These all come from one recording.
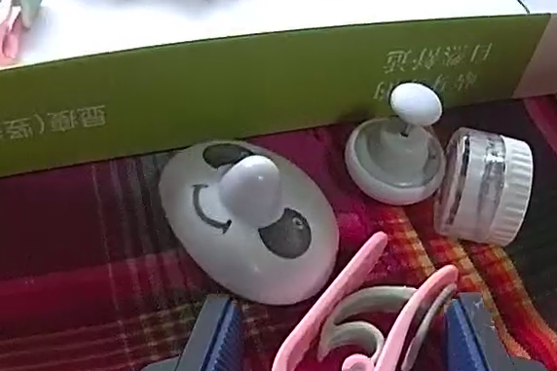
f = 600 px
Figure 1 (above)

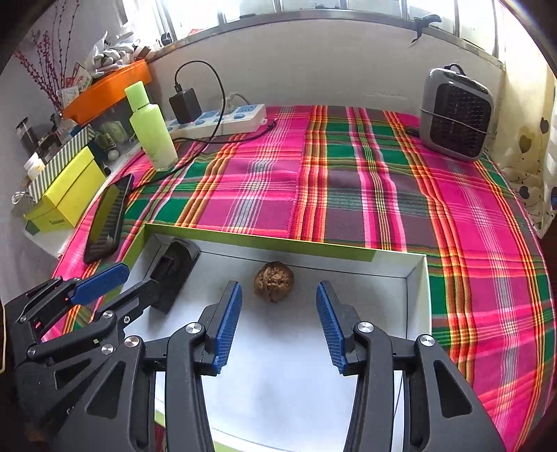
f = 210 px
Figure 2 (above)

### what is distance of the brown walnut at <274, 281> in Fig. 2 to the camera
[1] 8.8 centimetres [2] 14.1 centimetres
2

